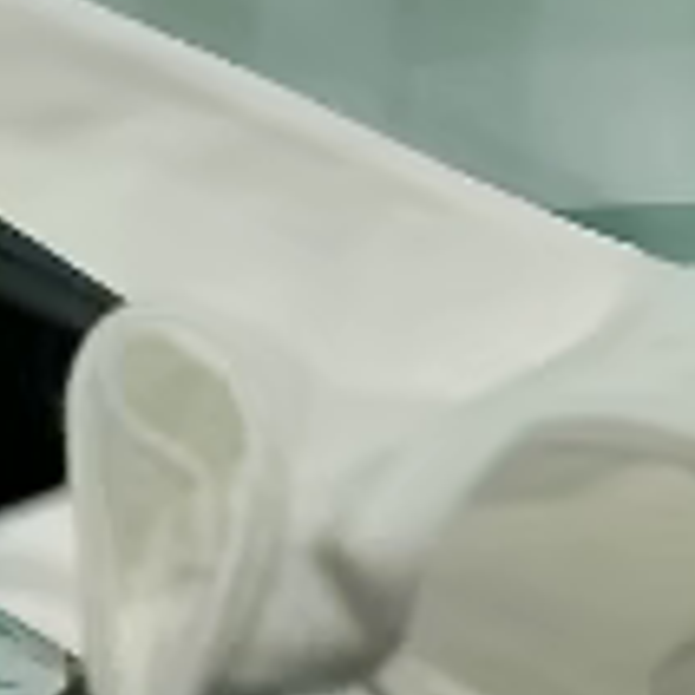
- what is distance of point x=324, y=55 to the camera
- Looking through the camera, point x=324, y=55 is about 17.2 inches away.
- Give me the range from the camera to point x=678, y=278.
- Along the camera's viewing axis, point x=678, y=278 is 15.7 inches out.
- Are the camera and point x=606, y=134 separated by more than 30 inches?
- No.
- Range to point x=331, y=101?
- Point x=331, y=101 has a depth from the camera of 17.1 inches.
- Camera distance of point x=593, y=75?
- Seen from the camera, point x=593, y=75 lies at a depth of 16.2 inches.
- What depth would a depth sensor at the camera report for point x=475, y=36?
- Looking through the camera, point x=475, y=36 is about 16.7 inches away.
- What's the spatial distance between point x=337, y=101 and point x=606, y=134?
- The direct distance between point x=337, y=101 and point x=606, y=134 works out to 3.0 inches.
- Please report the distance between the lens and point x=337, y=101.
- Measured from the camera, point x=337, y=101 is 17.1 inches away.
